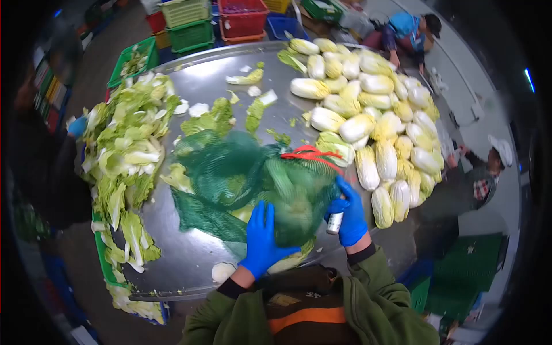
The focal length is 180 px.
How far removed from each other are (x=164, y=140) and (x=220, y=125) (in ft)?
0.868

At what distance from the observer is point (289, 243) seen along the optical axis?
41.9 centimetres

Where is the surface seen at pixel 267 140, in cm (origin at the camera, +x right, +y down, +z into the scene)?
(-3.0, -10.5, 69.4)

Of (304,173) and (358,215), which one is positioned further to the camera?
(304,173)

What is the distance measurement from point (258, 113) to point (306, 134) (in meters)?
0.226

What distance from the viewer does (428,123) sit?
2.038ft

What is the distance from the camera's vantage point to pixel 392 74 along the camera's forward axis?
0.669 m

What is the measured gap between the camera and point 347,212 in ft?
1.081

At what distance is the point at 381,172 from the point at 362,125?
0.694 feet

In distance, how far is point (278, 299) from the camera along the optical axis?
286mm

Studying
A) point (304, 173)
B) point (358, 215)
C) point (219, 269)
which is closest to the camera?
point (358, 215)

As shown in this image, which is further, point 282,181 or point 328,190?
point 282,181

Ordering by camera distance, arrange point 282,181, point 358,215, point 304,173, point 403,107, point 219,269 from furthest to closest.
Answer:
point 403,107, point 219,269, point 304,173, point 282,181, point 358,215

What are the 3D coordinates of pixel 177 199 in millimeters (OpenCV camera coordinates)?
(-348, 116, 558)

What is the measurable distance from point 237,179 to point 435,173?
882mm

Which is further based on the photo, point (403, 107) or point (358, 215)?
point (403, 107)

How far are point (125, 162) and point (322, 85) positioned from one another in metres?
0.910

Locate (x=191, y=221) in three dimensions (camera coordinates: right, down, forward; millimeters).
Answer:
(-281, 182, 525)

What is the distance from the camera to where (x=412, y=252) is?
153.3 cm

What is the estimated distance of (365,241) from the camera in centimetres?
31.9

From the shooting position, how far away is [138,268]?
18.19 inches

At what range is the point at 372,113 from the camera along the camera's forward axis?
0.688 m

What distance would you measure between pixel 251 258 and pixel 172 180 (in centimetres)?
38.9
